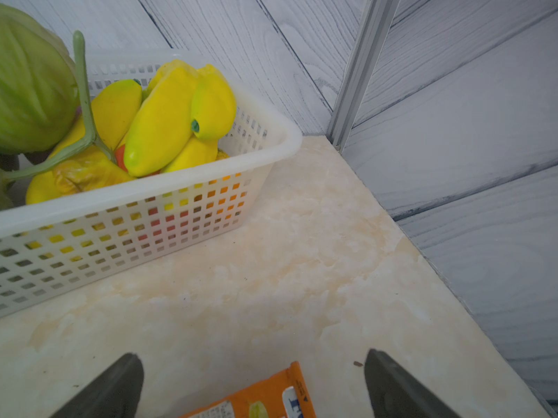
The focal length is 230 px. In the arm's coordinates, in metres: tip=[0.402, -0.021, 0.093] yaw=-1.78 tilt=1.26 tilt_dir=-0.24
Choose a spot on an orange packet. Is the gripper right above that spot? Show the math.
Orange packet: pixel (261, 398)
Going straight down, the gripper lands at: (245, 390)
Gap right in the picture ≈ 0.009 m
Gap up in the picture ≈ -0.003 m
Picture right, in the arm's axes = (cos(yaw), sin(yaw)) = (cos(-1.78), sin(-1.78)) = (-0.208, -0.978)
Picture up, in the arm's axes = (-sin(yaw), cos(yaw)) = (0.978, -0.208)
Move = gap right × picture right + gap up × picture up = 0.009 × (-0.208, -0.978) + (-0.003) × (0.978, -0.208) = (-0.005, -0.008) m
New position = tip + move = (0.402, -0.021) + (-0.005, -0.008) = (0.397, -0.029) m
Length of the move = √((-0.005)² + (-0.008)²) = 0.009 m
Lined up (within 0.02 m)? 0.009 < 0.02, so yes
